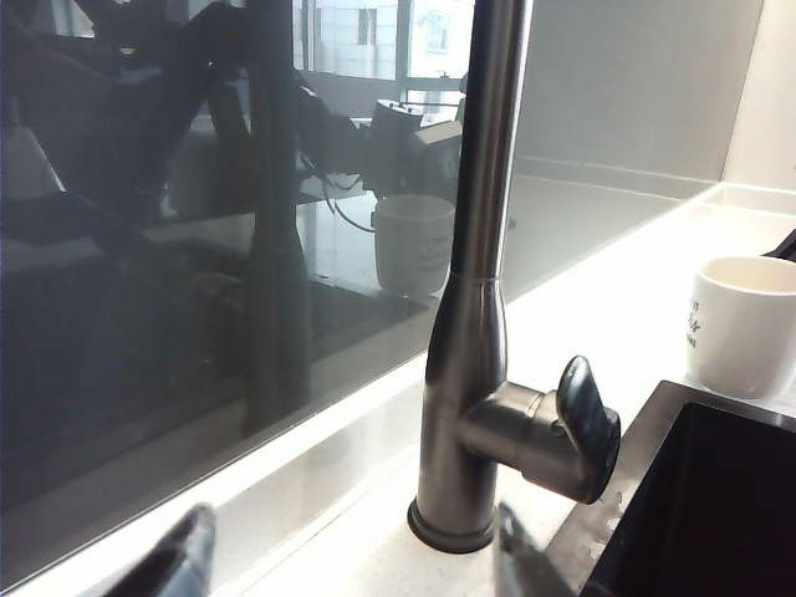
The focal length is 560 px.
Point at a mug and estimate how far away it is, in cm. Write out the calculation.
Location: (741, 320)
Endpoints: (741, 256), (741, 397)
Apparent size = 397 - 256 = 141 px
Real size ≈ 11.7 cm
Distance = focal length · real size / apparent size = 560 · 11.7 / 141 = 46.5 cm
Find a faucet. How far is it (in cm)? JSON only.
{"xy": [542, 442], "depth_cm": 24.5}
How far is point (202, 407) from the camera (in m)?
0.244
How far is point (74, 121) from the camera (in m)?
0.175
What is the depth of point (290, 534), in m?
0.286
